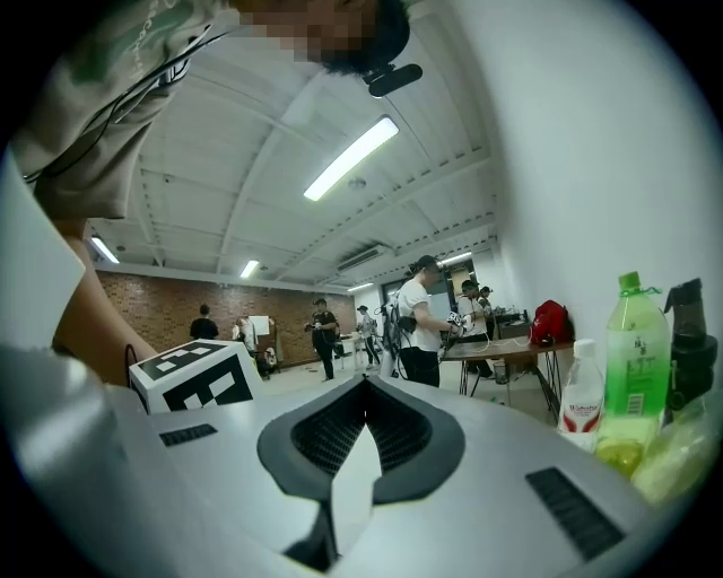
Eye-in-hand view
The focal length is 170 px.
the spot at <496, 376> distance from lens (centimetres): 188
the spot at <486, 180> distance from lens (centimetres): 203
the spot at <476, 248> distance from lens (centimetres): 402
